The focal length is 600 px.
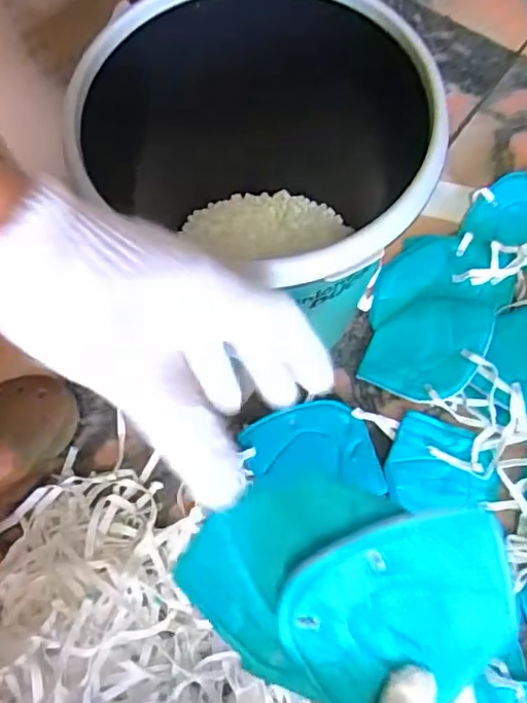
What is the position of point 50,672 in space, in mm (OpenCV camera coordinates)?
(-164, 248, 463)

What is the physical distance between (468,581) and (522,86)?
62.8 centimetres

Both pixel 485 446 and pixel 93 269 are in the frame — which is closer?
pixel 93 269

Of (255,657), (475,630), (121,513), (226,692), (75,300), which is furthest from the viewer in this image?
(121,513)

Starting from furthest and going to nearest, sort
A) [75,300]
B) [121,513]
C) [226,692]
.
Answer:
[121,513] > [226,692] > [75,300]

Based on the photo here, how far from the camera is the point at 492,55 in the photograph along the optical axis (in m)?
0.718

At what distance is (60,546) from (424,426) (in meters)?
0.343

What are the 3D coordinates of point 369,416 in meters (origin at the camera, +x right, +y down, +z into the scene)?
(0.101, 0.062, 0.567)

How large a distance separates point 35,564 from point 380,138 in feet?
1.591

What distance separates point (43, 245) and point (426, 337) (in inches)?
17.26

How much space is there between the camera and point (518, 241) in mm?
612

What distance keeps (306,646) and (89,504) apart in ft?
1.013

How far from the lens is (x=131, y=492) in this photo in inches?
21.89

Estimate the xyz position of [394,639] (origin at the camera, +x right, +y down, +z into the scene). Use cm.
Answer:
(6.6, 14.4, 29.4)

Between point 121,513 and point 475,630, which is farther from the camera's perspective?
point 121,513

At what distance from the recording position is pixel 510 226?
2.023ft

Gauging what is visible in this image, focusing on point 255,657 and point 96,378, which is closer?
point 96,378

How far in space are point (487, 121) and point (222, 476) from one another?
2.049 ft

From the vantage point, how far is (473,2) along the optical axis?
0.753m

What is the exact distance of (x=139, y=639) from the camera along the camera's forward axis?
47.8 centimetres

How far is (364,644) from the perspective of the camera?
298 millimetres

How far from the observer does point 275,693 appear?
0.490m

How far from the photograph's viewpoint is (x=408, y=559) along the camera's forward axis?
0.283 metres
